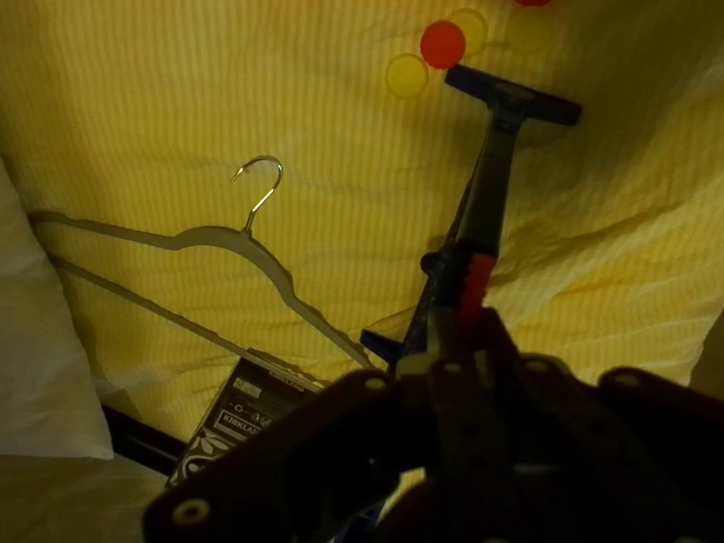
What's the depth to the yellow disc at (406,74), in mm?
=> 409 mm
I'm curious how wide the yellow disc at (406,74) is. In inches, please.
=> 1.3 in
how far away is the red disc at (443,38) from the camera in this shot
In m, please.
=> 0.391 m
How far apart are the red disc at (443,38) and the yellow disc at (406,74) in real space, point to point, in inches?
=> 1.4 in
